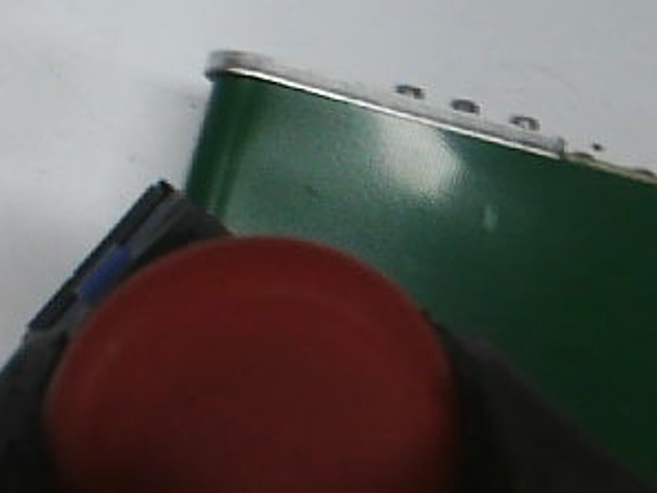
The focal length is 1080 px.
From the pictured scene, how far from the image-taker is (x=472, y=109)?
0.32 metres

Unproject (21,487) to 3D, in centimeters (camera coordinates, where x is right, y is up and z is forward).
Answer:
(-2.6, -2.0, 9.2)

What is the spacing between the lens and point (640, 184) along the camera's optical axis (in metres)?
0.25

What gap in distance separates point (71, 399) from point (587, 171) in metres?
0.17

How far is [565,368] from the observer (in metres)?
0.25

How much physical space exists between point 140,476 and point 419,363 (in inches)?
1.11

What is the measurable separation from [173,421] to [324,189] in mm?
141

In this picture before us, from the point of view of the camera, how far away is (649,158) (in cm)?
32.7

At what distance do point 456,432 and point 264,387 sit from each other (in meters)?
0.02

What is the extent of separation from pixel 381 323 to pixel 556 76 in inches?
9.18

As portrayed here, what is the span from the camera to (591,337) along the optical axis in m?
0.25

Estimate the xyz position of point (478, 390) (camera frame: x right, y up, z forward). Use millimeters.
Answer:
(15, -14, 109)

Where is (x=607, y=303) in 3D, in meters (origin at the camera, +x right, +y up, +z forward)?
(0.061, -0.012, 0.249)

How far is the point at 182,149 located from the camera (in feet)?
0.98

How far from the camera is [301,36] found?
307 mm

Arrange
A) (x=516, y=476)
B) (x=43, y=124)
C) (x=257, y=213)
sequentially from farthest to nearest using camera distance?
(x=43, y=124) > (x=257, y=213) > (x=516, y=476)

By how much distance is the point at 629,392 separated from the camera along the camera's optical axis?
0.25 meters

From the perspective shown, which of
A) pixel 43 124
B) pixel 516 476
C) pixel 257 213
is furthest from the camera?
pixel 43 124

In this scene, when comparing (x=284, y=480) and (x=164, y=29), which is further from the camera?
(x=164, y=29)

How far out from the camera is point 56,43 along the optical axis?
0.29 m

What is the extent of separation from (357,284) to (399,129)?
0.448ft

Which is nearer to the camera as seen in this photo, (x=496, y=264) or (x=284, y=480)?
(x=284, y=480)

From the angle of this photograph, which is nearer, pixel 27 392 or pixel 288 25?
pixel 27 392
